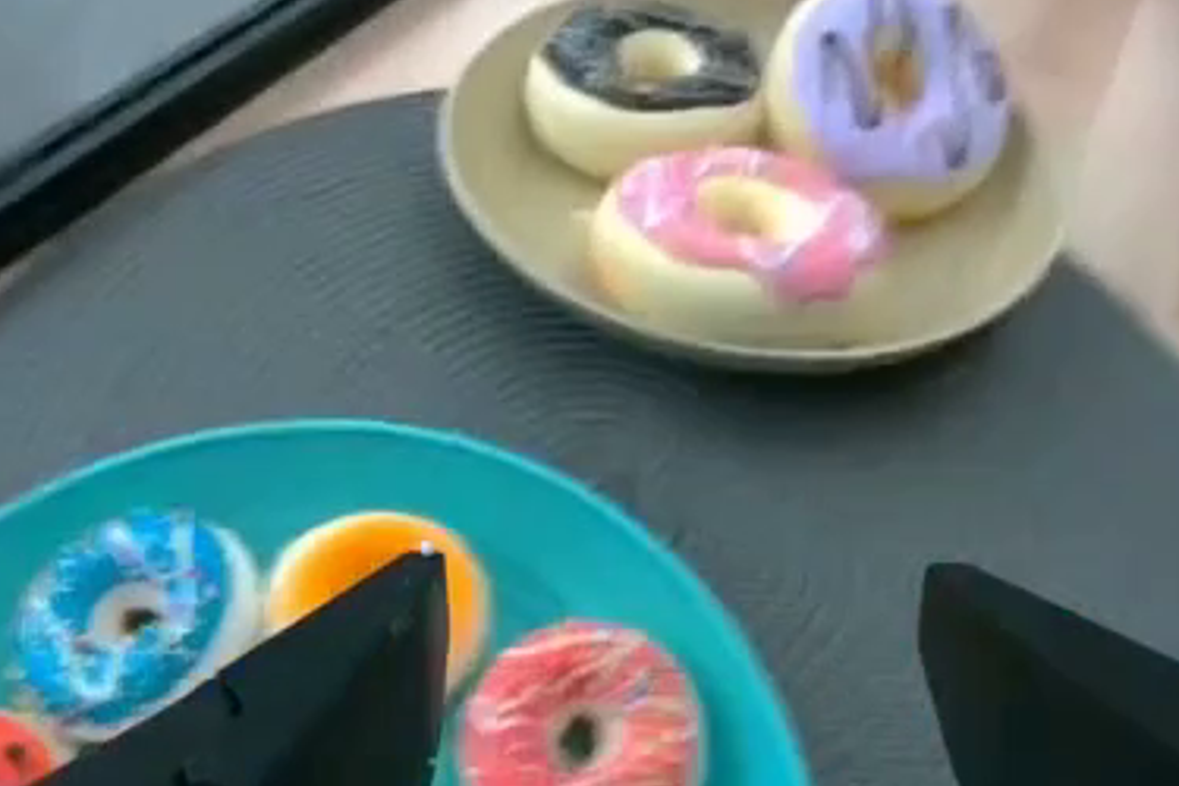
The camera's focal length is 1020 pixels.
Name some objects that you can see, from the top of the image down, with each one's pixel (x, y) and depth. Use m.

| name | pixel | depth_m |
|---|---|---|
| black donut | [580, 51] | 0.340 |
| pink donut | [658, 196] | 0.283 |
| blue donut | [130, 614] | 0.204 |

